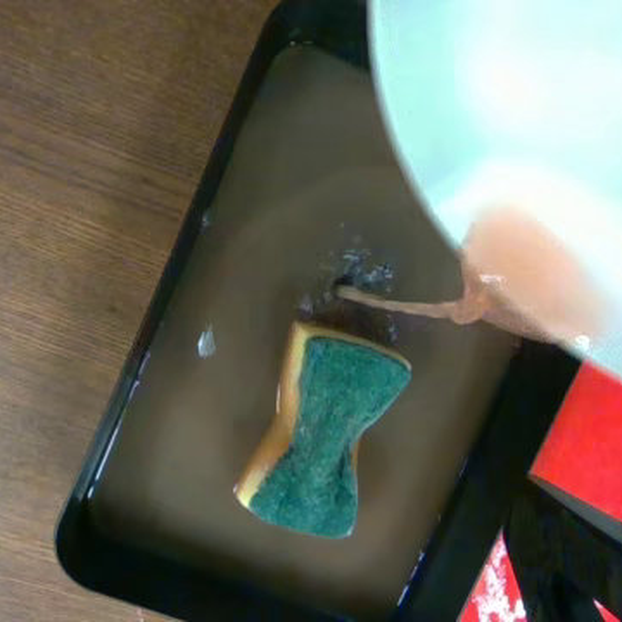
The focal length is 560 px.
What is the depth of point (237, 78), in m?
0.26
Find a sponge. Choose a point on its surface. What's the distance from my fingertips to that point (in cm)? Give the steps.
Where the fingertips would meet: pixel (228, 510), depth ≈ 9.5 cm
Sponge: pixel (342, 377), depth ≈ 25.0 cm
Ahead = object depth - fingertip depth = 25.0 - 9.5 = 15.5 cm
Right of the fingertips ≈ 4.9 cm
Down from the fingertips ≈ -0.5 cm
Straight-line distance = √(ahead² + right² + down²) = √(15.5² + 4.9² + (-0.5)²) = 16.3 cm
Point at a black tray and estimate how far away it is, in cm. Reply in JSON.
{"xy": [116, 569], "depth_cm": 26.1}
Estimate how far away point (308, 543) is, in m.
0.29
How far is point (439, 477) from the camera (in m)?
0.29
